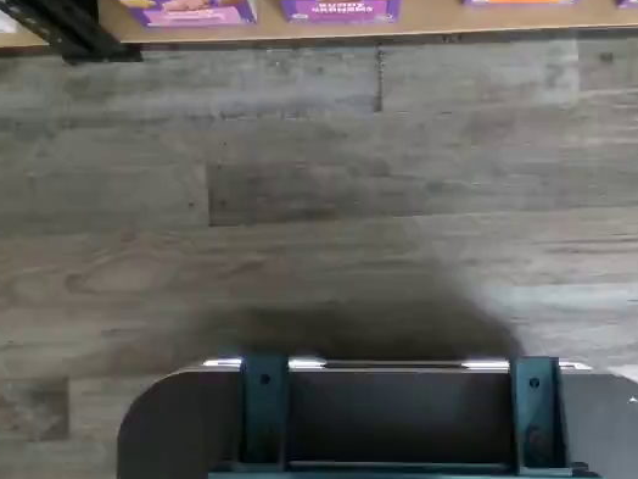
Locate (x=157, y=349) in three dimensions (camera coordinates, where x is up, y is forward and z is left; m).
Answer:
(-0.148, 1.000, 0.218)

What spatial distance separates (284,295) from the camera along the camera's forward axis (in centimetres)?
99.0

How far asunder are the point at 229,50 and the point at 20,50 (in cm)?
28.6

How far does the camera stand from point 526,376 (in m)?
0.623

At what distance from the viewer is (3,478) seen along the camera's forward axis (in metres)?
1.008

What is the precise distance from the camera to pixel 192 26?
36.18 inches

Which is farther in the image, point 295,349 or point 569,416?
point 295,349

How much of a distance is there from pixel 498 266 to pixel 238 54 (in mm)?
452

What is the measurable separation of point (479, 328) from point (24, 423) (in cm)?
62.6

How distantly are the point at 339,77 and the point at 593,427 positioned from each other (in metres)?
0.565

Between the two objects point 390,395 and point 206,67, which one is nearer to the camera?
point 390,395

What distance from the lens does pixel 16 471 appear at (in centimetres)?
100.7

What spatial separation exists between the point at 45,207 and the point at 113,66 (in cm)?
21.2

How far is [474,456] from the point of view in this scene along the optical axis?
64.4cm

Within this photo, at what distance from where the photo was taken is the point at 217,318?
3.267 ft

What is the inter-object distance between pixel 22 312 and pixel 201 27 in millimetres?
451

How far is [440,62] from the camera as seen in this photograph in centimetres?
98.8

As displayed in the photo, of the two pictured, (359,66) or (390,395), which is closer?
(390,395)

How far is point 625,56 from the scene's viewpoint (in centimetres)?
97.4

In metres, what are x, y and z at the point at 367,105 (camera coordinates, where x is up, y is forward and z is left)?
(0.180, 0.992, -0.065)

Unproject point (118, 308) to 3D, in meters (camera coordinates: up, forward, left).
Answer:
(-0.094, 1.005, 0.271)
